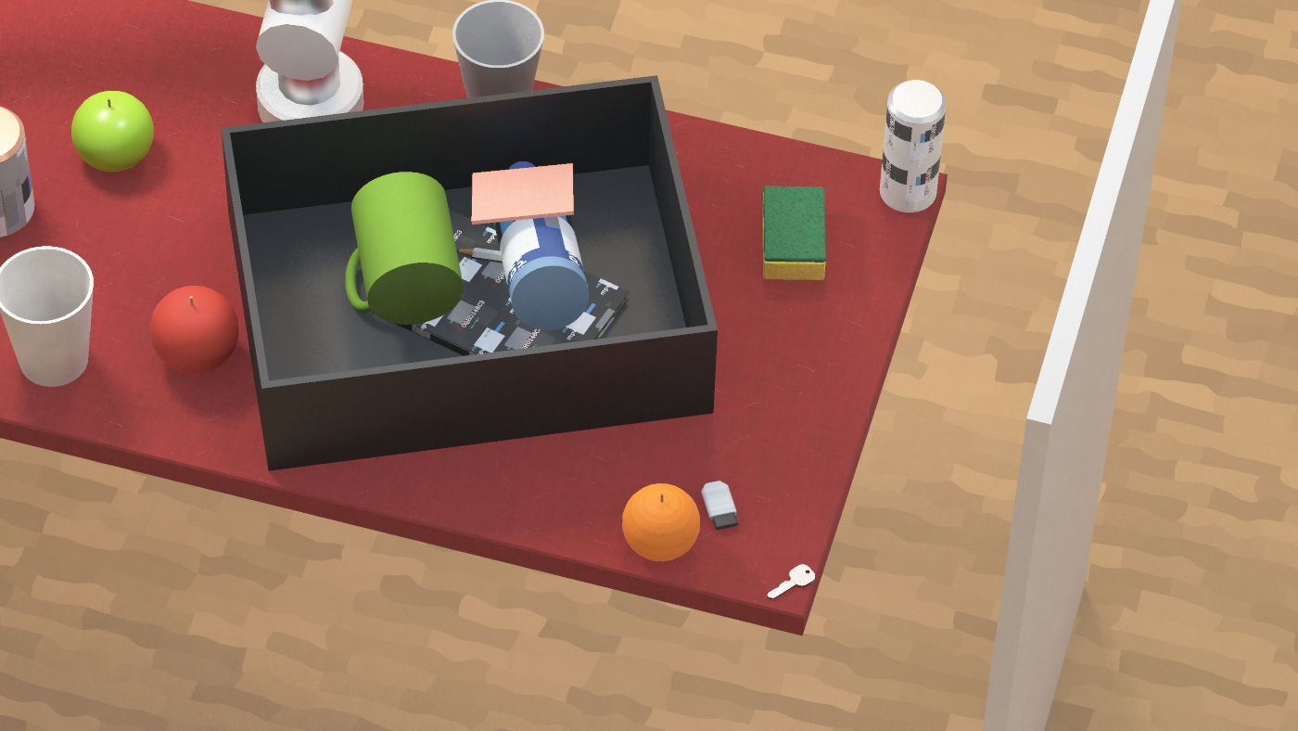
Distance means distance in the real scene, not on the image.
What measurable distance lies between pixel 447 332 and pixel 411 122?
197 millimetres

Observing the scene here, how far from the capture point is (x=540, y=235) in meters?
3.99

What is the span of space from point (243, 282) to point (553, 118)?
0.34 meters

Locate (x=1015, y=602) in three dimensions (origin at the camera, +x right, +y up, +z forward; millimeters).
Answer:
(307, -198, 3761)

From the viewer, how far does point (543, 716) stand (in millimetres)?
4541

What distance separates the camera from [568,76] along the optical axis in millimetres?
5068

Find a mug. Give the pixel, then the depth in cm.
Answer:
(404, 250), 399.0 cm

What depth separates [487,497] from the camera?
3.96m

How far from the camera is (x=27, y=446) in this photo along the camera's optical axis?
4.74 m

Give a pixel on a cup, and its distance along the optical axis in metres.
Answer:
[47, 313], 4.035 metres

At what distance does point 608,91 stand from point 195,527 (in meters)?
0.84

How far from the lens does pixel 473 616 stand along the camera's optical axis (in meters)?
4.61

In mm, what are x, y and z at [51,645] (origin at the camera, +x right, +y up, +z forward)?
(-610, -285, 4582)

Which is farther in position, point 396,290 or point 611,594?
point 611,594

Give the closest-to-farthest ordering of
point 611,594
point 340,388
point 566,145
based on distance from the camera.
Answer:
point 340,388
point 566,145
point 611,594

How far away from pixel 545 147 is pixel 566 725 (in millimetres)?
686

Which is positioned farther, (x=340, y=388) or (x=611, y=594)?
(x=611, y=594)

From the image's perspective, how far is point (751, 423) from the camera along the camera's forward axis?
13.158 ft

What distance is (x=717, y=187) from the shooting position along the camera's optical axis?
13.707ft
